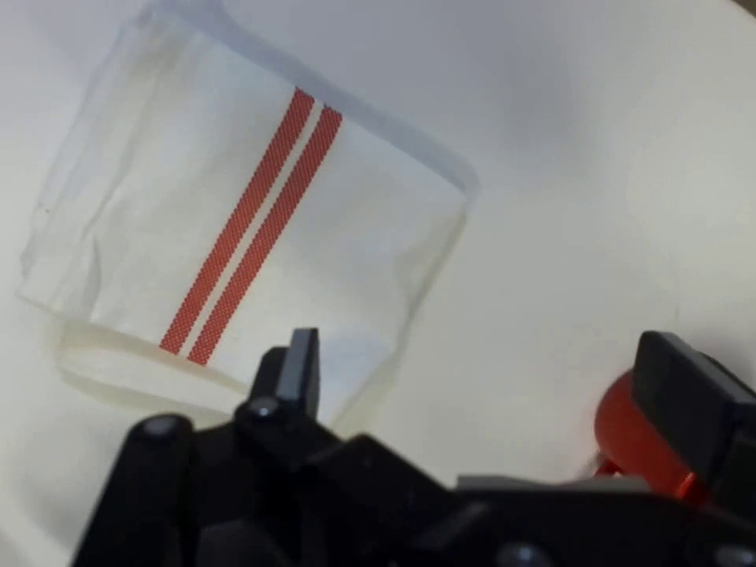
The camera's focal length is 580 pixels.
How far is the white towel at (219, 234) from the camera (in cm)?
28.7
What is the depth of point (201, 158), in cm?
27.4
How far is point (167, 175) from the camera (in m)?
0.274
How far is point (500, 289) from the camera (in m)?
0.324
